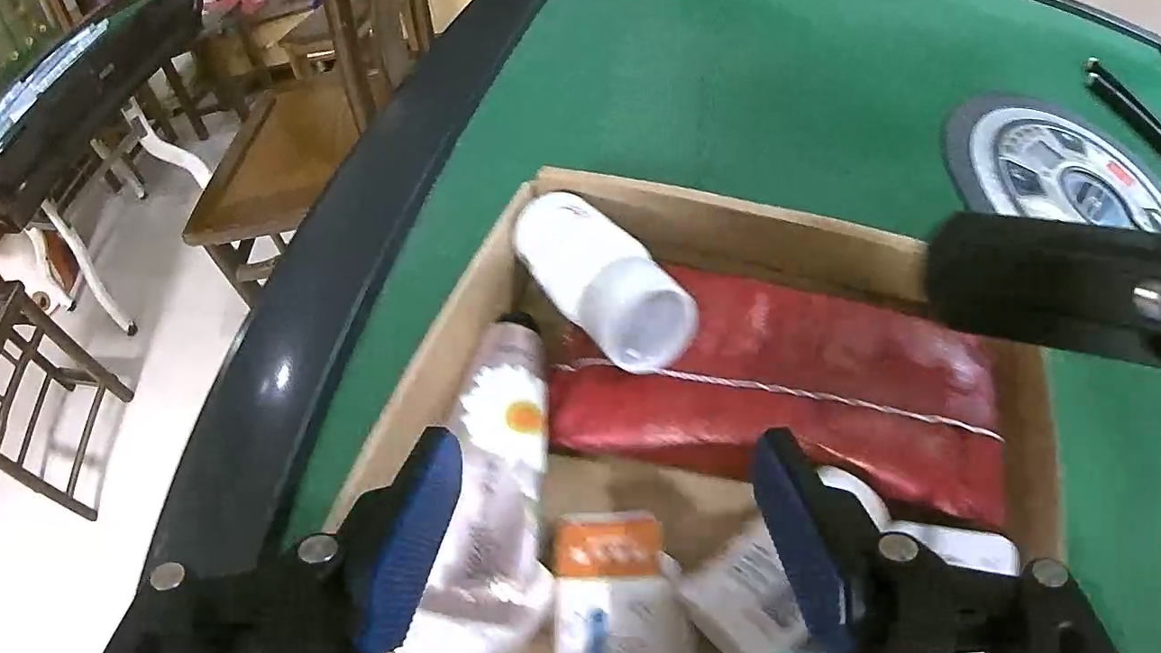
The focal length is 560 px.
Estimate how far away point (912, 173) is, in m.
0.265
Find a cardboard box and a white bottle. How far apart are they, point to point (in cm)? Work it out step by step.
Cardboard box: pixel (688, 227), depth ≈ 21.2 cm
White bottle: pixel (602, 280), depth ≈ 16.3 cm
Difference in the image plane ≈ 3.9 cm
Depth difference = 21.2 - 16.3 = 4.9 cm
Distance = √(difference in the image plane² + depth difference²) = √(3.9² + 4.9²) = 6.3 cm
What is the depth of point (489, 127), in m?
0.310
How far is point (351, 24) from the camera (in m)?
0.529
